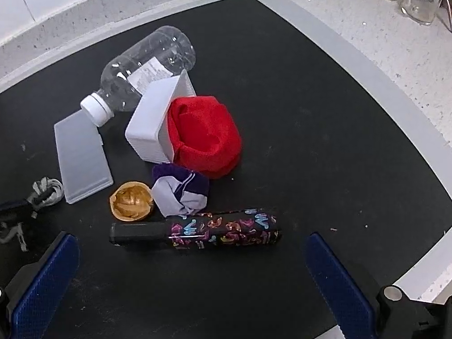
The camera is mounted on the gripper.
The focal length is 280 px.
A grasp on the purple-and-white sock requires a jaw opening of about 4.2 centimeters.
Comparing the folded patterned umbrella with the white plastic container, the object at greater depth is the white plastic container.
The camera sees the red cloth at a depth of 20.1 centimeters.
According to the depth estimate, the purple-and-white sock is 19.2 centimeters from the camera.
